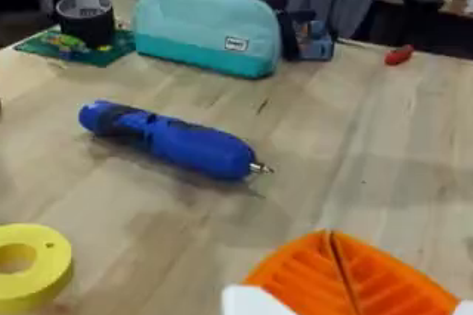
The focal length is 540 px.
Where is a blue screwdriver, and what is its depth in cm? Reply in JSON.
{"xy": [206, 150], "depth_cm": 51.4}
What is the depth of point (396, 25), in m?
1.806
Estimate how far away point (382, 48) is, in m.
0.900
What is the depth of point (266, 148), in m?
0.596
